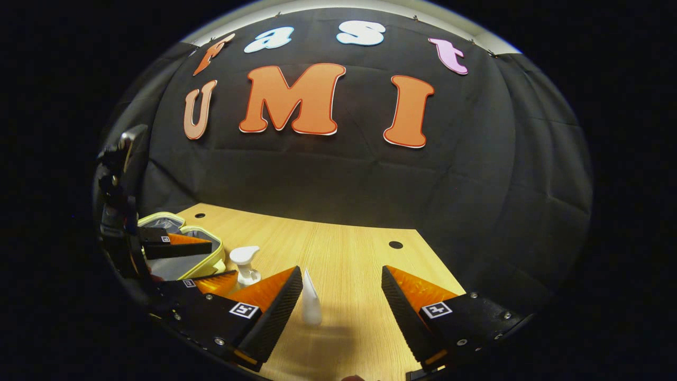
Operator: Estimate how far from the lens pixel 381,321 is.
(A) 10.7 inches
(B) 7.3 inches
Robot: (A)
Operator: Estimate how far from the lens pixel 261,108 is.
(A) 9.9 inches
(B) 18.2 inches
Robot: (B)
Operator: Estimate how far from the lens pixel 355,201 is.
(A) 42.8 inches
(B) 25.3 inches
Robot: (B)
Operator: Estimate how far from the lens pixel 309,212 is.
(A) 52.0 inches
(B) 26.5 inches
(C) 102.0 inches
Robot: (B)
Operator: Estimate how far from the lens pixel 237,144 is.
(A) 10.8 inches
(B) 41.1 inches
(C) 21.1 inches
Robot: (C)
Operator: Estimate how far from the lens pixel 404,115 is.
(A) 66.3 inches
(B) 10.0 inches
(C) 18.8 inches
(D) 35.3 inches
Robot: (C)
